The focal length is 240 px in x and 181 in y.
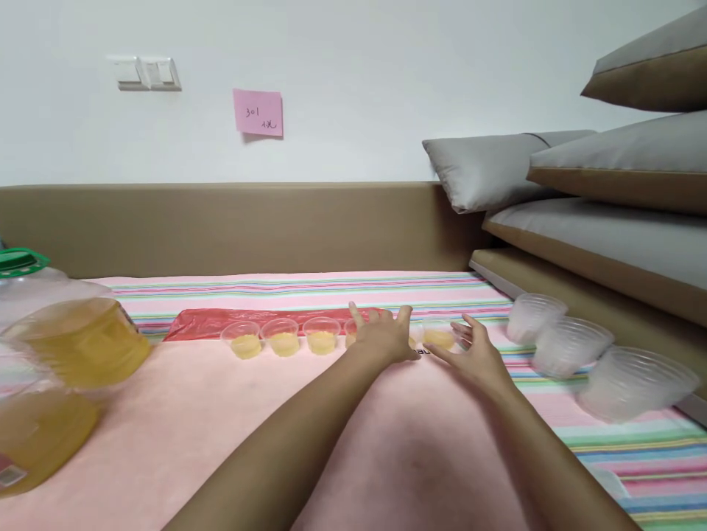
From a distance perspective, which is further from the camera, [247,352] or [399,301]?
[399,301]

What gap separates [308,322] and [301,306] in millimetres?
150

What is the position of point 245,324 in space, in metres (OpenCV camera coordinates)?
(-0.202, 0.146, 0.416)

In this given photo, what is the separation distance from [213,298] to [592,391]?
73.7 centimetres

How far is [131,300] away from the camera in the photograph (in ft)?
1.813

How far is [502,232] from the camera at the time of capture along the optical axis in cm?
64.9

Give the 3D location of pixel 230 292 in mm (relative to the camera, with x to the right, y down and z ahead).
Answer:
(-340, 100, 610)

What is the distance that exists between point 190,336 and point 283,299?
226 mm

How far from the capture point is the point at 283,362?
417mm

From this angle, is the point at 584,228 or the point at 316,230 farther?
the point at 316,230

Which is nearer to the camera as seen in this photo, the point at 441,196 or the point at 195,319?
the point at 195,319

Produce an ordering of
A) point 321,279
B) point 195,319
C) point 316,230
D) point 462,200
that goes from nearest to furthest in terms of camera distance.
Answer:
point 195,319
point 462,200
point 321,279
point 316,230

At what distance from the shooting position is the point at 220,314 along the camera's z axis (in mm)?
511

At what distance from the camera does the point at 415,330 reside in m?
0.451

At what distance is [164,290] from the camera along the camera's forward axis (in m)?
0.629

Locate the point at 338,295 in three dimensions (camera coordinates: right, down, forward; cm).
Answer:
(-4.4, 10.5, 62.3)

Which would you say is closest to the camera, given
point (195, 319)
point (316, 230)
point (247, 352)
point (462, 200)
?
point (247, 352)

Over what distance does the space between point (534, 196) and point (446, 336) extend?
47.1 cm

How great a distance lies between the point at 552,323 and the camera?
1.414 ft

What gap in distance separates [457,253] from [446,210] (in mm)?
197

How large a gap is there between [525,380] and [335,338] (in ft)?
1.092

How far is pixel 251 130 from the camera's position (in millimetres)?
689

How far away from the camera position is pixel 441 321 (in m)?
0.474
